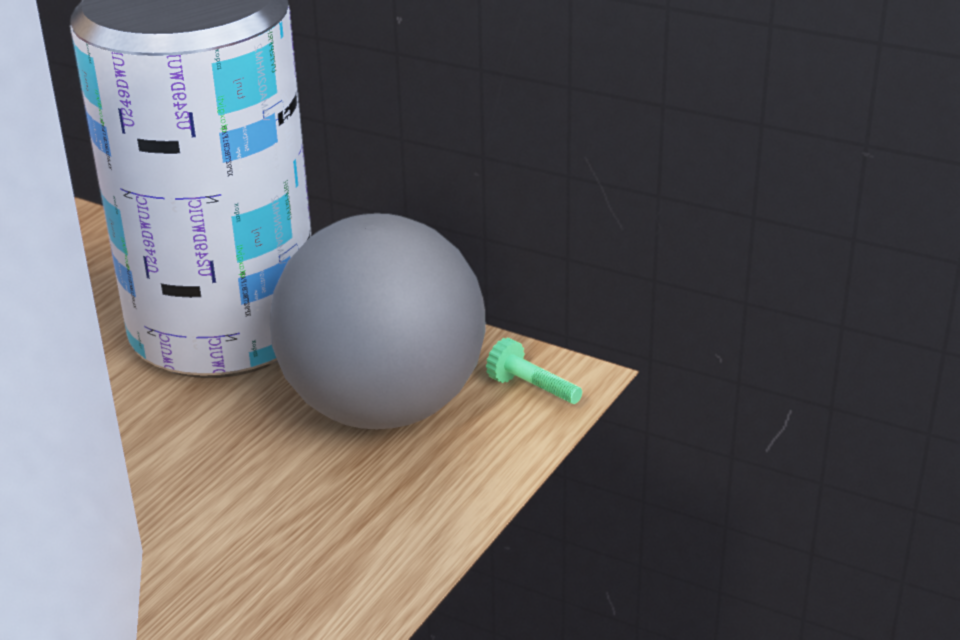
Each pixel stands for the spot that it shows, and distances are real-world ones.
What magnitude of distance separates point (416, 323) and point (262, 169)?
74mm

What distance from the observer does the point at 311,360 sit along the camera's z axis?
0.439 metres

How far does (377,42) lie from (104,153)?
22.4cm

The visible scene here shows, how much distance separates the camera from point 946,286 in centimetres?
58.9

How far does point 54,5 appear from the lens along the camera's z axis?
0.744m

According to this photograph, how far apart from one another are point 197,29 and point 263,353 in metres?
0.114

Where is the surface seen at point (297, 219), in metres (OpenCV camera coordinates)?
(-0.059, -0.033, 0.486)

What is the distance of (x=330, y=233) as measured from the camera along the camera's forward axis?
1.475ft

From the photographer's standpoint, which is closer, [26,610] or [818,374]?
[26,610]

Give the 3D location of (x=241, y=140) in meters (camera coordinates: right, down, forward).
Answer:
(-0.072, -0.054, 0.453)

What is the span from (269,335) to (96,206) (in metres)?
0.146

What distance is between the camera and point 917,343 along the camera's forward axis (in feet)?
1.995

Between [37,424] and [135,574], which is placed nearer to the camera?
[37,424]

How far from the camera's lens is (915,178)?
572 mm

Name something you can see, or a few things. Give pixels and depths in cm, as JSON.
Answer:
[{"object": "ball", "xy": [377, 321], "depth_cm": 43.1}, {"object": "bolt", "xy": [514, 364], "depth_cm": 48.6}]

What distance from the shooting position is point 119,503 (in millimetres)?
392

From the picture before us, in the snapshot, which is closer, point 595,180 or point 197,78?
point 197,78

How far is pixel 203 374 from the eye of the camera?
49.3 centimetres
